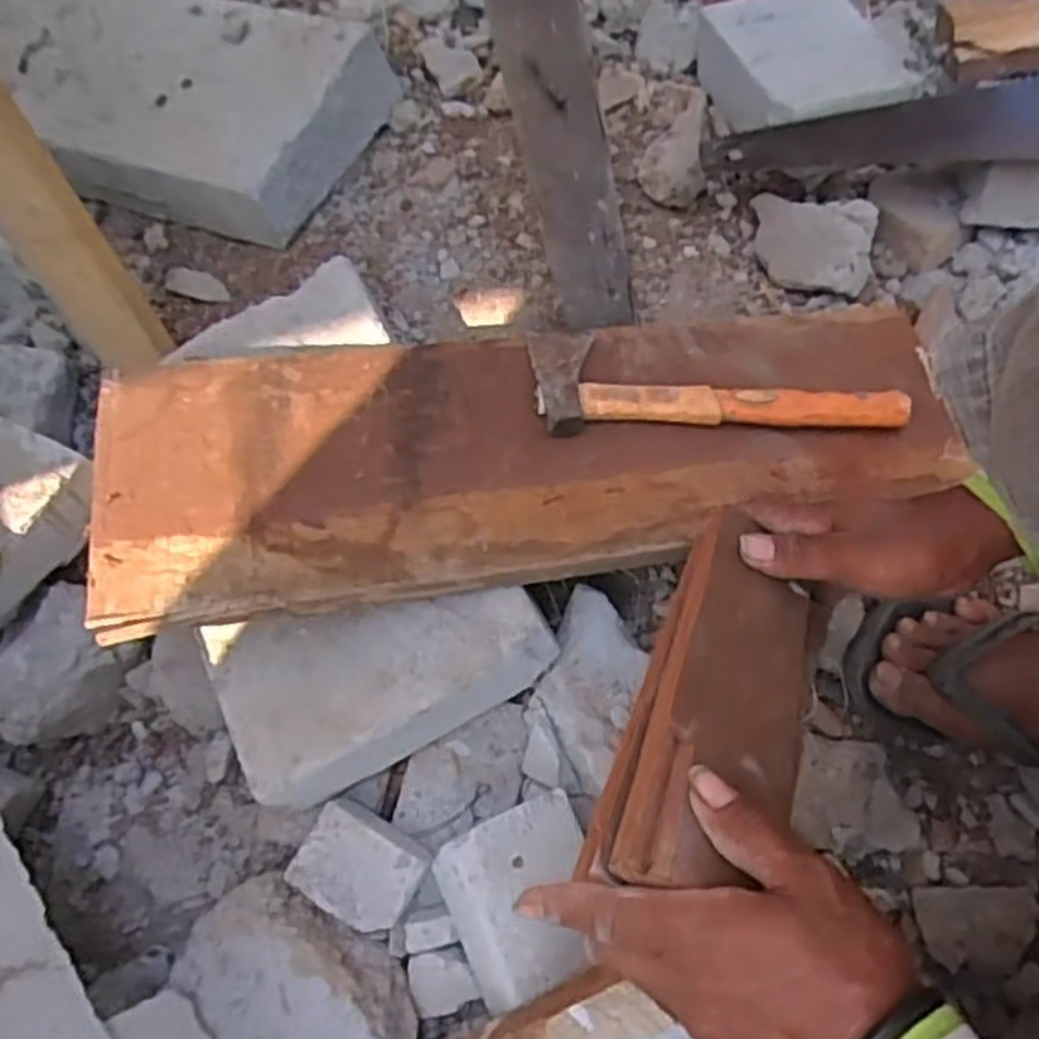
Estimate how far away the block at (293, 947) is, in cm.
55.1
